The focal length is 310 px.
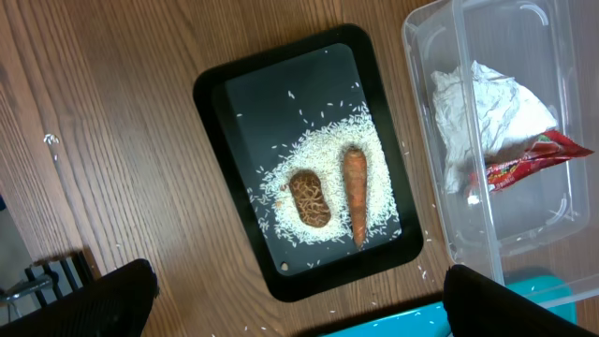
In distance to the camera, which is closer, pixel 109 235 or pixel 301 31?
pixel 301 31

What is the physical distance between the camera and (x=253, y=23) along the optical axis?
32.7 centimetres

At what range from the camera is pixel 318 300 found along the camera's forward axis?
39.7cm

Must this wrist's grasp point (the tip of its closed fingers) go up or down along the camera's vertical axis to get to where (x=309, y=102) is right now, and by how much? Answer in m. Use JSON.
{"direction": "up", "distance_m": 0.109}

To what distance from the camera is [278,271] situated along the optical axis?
0.38m

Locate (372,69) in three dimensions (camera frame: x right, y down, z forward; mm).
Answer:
(80, -112, 342)

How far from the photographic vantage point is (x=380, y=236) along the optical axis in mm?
384

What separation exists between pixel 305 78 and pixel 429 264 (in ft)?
0.94

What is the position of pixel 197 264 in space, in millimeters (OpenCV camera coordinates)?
(-128, 117, 374)

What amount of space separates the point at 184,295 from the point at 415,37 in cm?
41.4

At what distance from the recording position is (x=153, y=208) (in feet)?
1.17

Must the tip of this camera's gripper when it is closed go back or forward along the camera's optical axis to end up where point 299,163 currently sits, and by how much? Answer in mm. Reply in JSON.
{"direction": "forward", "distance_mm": 261}

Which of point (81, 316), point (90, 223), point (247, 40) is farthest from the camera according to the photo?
point (90, 223)

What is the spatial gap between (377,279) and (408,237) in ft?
0.23

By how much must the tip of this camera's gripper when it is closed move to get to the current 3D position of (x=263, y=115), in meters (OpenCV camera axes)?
(-0.041, -0.094, 0.248)

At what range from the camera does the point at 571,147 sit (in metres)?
0.34

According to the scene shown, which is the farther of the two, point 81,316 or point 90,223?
point 90,223

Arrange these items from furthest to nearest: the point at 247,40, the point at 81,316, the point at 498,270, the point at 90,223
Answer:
the point at 90,223 > the point at 247,40 > the point at 498,270 > the point at 81,316

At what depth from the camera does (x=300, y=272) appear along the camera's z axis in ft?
1.26

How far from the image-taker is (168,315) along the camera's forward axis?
38.5cm

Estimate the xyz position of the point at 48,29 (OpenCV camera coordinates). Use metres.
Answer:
(-0.263, -0.146, 0.313)

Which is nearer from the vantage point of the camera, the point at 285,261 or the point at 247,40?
the point at 247,40

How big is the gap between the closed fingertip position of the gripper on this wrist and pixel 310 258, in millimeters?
298

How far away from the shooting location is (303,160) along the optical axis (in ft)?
1.17

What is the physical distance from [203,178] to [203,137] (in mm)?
48

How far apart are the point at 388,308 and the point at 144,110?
39.2 centimetres

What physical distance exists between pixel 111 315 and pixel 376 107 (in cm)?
32.5
